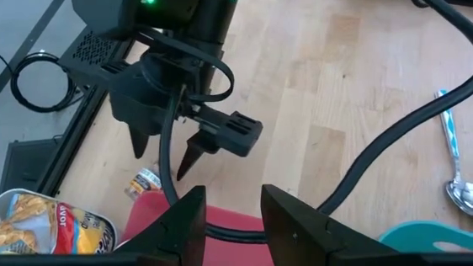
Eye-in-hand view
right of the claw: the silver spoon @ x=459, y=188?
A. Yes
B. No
A.
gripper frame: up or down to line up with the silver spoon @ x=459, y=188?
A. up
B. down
B.
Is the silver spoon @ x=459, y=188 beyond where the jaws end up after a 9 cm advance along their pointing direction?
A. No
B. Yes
B.
